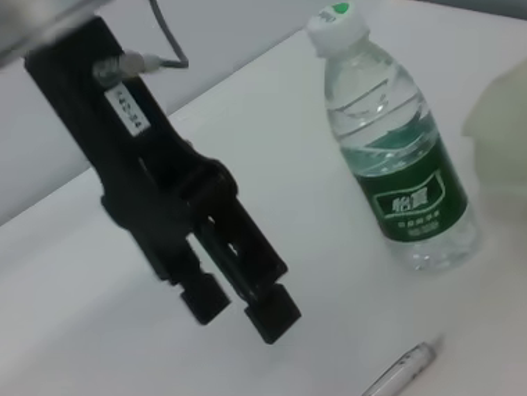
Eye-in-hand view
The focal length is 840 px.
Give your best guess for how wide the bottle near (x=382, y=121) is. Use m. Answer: The width across the bottle near (x=382, y=121) works out to 0.058 m.
